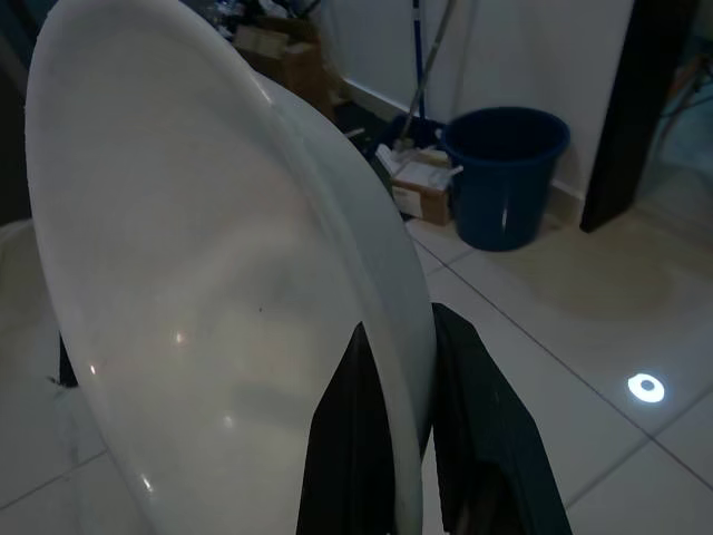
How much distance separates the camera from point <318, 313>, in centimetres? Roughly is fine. 13 cm
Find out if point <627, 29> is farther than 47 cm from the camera yes
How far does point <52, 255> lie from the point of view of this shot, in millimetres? 158 mm
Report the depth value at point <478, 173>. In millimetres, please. 964 mm
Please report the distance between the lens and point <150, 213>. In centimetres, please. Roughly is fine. 15 cm
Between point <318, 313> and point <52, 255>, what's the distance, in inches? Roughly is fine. 4 in
